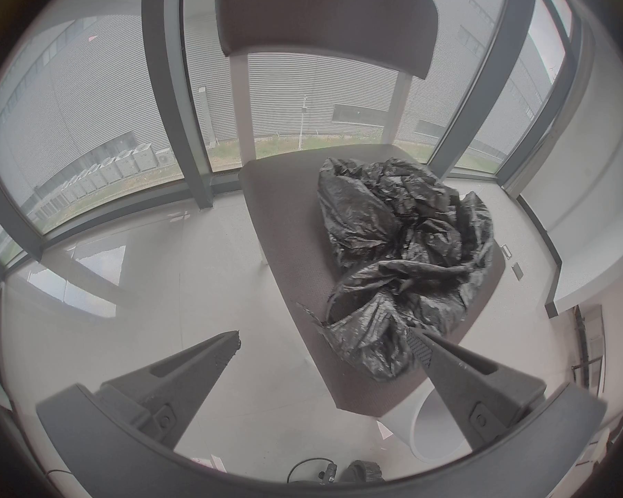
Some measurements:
Ranking the surface at [266, 324] and the surface at [457, 142] by distance from the camera, which comes out farther?
the surface at [457, 142]

depth from camera for the surface at [428, 138]
90.2 cm

Checking: how far is the surface at [390, 136] from my camera right now?
36.4 cm

From the camera's viewpoint, is the surface at [156, 262] closer in than the surface at [414, 310]?
nope

